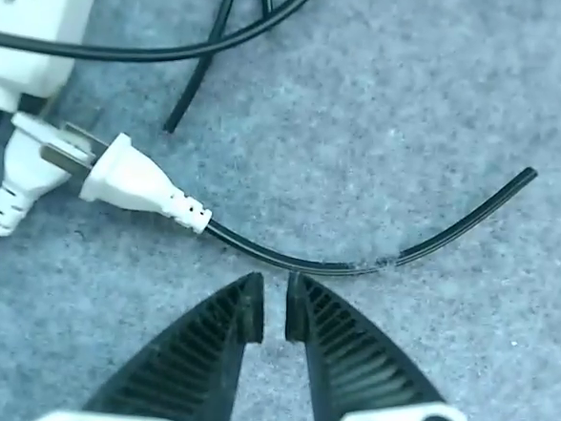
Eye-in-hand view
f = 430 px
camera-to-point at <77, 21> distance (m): 0.134
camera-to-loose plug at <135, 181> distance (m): 0.131
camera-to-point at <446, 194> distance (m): 0.153
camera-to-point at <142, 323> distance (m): 0.154
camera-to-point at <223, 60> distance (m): 0.144
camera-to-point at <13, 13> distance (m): 0.122
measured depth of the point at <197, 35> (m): 0.143
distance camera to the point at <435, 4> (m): 0.145
